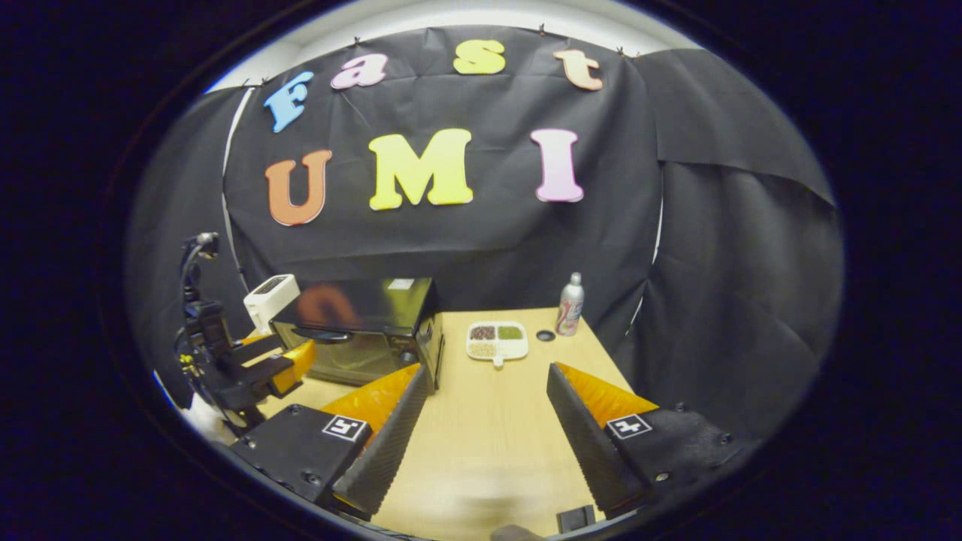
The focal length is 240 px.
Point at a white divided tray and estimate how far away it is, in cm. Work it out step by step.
Position in the image: (485, 348)
Edges: (466, 344), (527, 344)
Size in the image = 527 - 466 = 61 px
True size: about 15.6 cm
Distance = focal length * true size / size in the image = 240 * 15.6 / 61 = 61.4 cm
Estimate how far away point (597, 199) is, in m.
0.71
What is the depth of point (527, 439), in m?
0.32
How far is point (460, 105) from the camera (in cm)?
61.4
